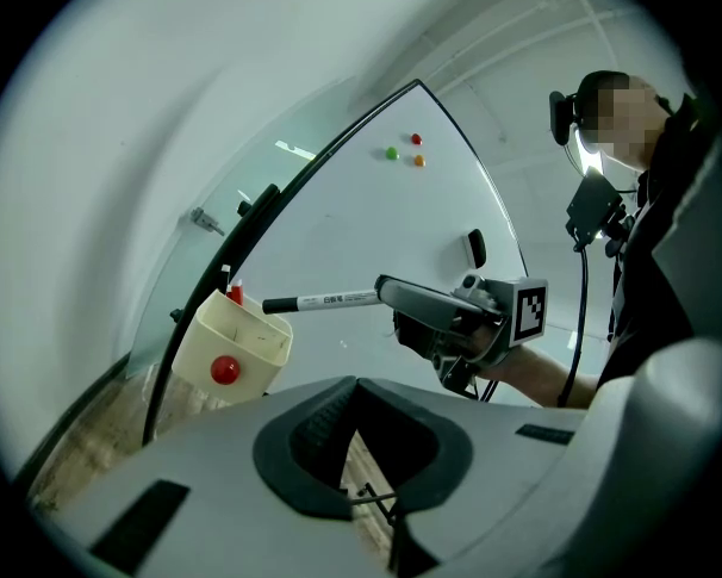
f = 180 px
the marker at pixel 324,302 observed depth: 17.8 centimetres
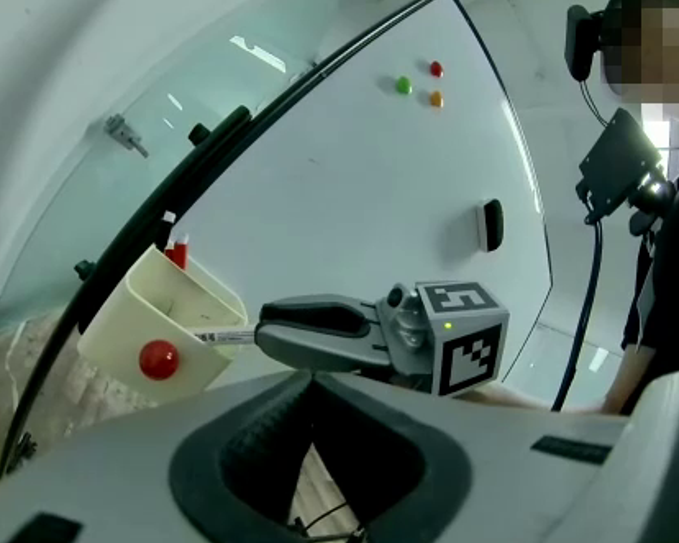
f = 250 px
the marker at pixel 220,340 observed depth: 19.3 centimetres
